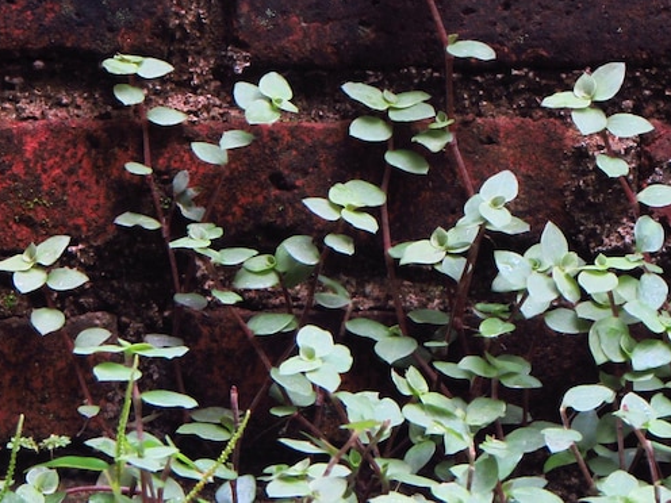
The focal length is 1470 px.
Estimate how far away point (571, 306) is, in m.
0.556
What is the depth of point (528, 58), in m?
0.575
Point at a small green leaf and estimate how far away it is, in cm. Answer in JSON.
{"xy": [168, 399], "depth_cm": 52.6}
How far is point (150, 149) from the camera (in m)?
0.578
